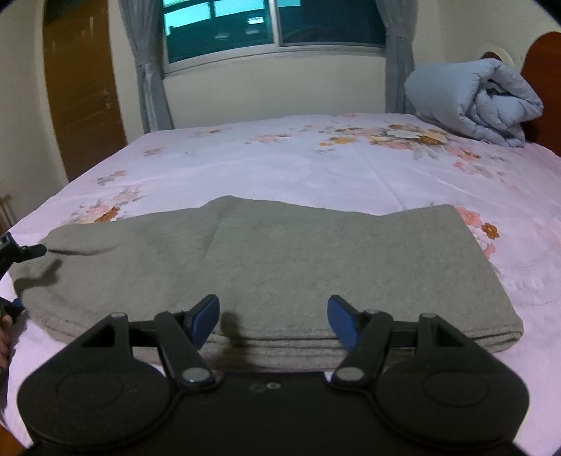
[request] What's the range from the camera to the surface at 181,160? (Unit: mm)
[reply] 681 mm
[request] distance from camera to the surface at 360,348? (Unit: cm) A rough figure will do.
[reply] 7 cm
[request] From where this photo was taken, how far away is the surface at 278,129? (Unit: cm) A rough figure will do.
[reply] 87 cm
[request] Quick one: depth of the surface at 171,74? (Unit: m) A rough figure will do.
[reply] 1.48 m
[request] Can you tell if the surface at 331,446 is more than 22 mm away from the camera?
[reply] Yes
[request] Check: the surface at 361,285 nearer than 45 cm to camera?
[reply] Yes
